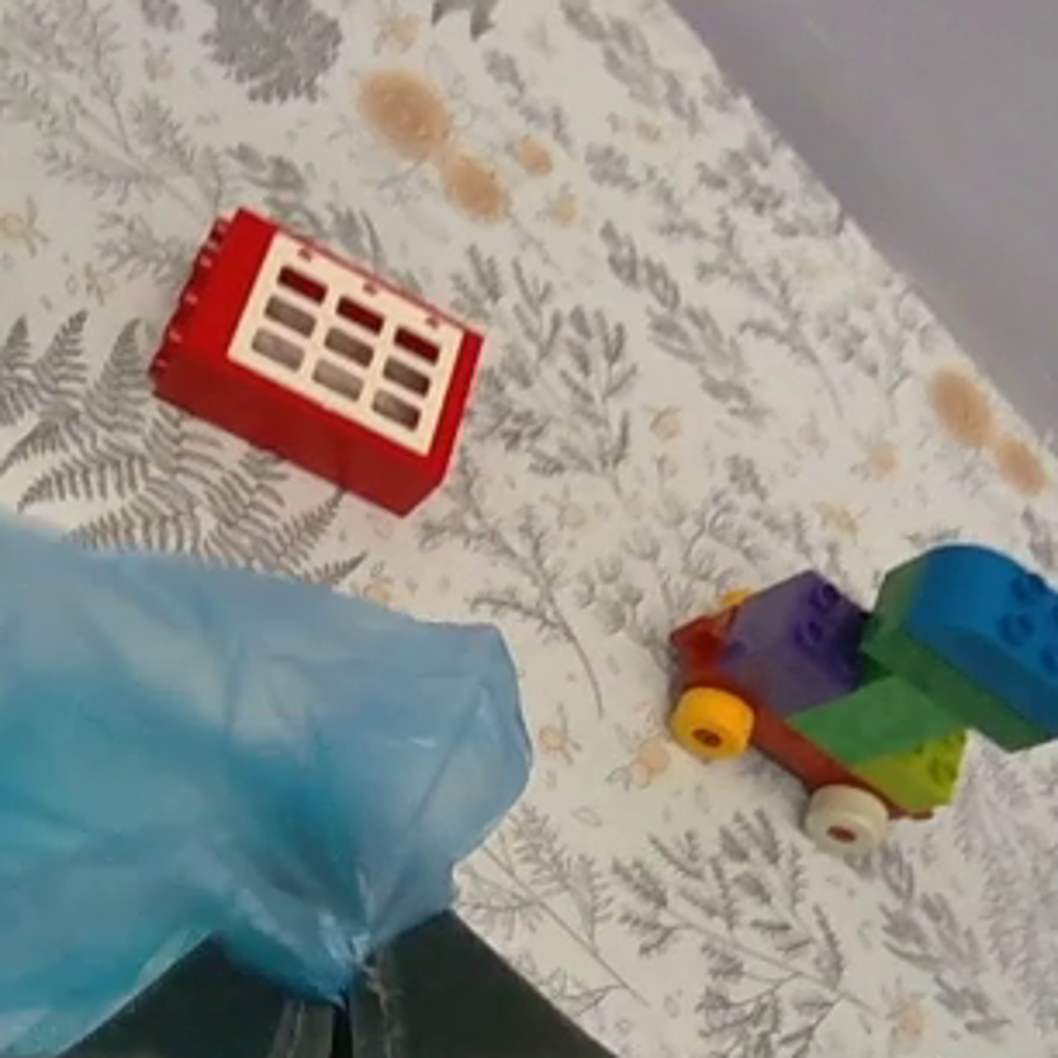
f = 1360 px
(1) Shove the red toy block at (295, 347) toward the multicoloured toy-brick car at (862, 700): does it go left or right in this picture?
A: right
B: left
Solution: A
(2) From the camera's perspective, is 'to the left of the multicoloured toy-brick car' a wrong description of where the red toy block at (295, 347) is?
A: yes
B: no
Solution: B
